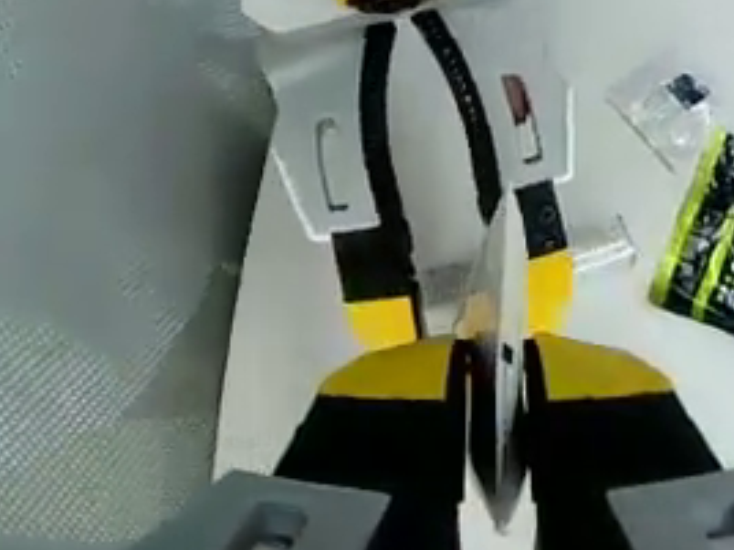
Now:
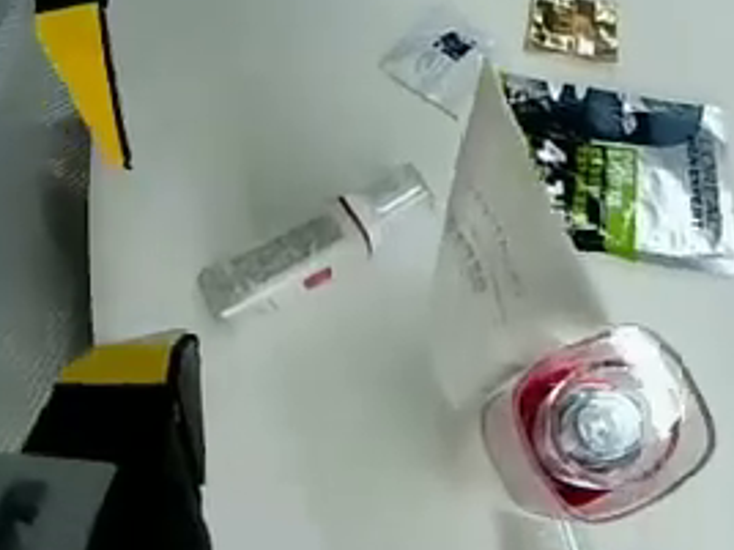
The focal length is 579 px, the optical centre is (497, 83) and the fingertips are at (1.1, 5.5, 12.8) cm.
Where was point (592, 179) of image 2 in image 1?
out of view
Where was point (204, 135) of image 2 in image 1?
[411, 126]
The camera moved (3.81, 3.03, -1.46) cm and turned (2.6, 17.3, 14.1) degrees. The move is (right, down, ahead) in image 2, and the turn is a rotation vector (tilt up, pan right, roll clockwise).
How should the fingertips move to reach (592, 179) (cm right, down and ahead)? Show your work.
Same point in image 1: out of view, so can't triangulate
Estimated depth ≈ 32.3 cm
Right of the camera ≈ 5.4 cm
Down from the camera ≈ 5.5 cm
Offset = (right, down, depth) − fingertips = (5.4, 5.5, 32.3) − (1.1, 5.5, 12.8) = (4.3, 0.0, 19.5) cm
Between the fingers? no
